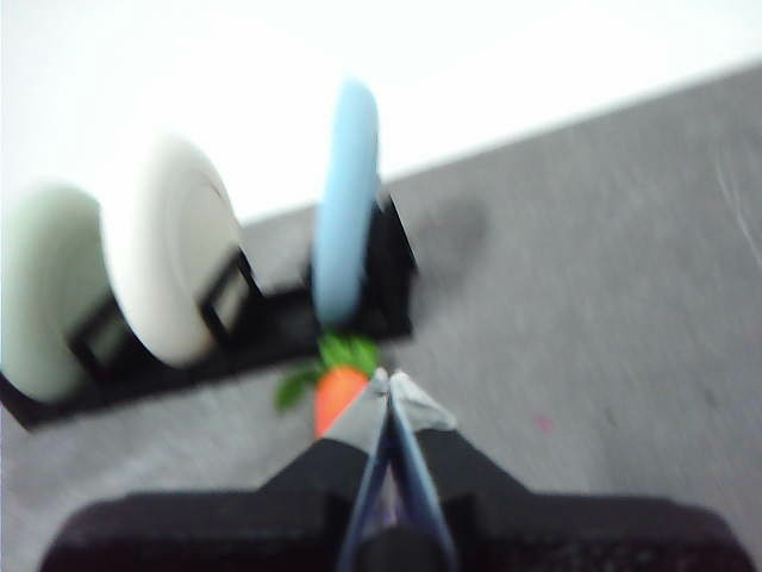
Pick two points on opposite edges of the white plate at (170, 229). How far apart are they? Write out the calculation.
Real size: about 16.6 cm
Opposite edges: (139, 161), (209, 348)
Size in pixels = sqrt((209 - 139)^2 + (348 - 161)^2) = 200 px
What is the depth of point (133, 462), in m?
0.419
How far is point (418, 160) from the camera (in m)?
0.778
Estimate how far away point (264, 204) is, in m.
0.836
